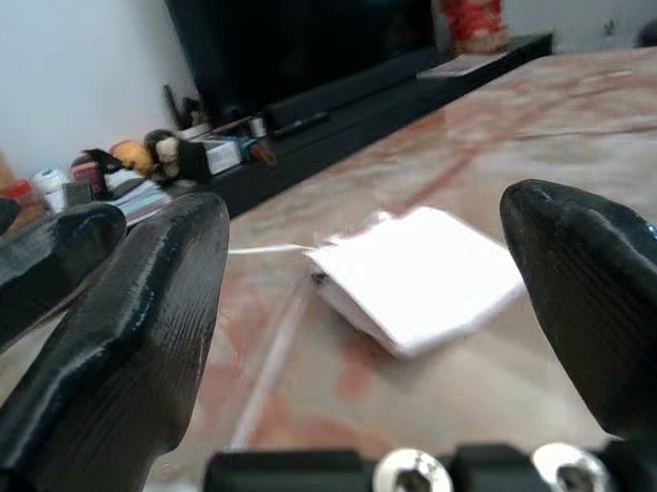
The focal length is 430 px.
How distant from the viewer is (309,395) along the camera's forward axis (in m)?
0.227

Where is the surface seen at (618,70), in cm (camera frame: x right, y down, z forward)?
(38.8, -23.4, 55.4)

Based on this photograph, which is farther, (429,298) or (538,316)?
(429,298)

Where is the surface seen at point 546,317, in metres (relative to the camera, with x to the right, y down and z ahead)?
(0.043, 0.014, 0.084)

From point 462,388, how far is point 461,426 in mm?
21

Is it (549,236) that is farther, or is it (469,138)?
(469,138)

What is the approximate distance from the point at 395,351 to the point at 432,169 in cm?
26.3

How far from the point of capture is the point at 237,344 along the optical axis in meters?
0.275

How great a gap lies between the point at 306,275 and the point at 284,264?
0.032 meters

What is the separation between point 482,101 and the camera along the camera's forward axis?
582 mm

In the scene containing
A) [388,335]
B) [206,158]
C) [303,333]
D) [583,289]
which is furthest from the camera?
[206,158]

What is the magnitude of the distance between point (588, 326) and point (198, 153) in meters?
1.014

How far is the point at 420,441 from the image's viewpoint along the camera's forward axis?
0.187m

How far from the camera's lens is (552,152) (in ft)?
1.298

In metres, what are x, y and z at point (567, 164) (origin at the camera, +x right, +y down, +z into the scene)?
(0.210, -0.072, 0.368)

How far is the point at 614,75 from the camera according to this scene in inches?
21.23

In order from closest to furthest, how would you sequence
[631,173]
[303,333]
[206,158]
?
[303,333], [631,173], [206,158]

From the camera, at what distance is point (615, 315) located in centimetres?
6.3

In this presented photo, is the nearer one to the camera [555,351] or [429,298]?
[555,351]

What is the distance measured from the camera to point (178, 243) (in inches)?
2.76

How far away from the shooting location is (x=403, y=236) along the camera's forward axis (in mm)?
294

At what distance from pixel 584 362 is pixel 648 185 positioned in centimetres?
31.4

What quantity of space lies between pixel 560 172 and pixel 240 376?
1.017 feet
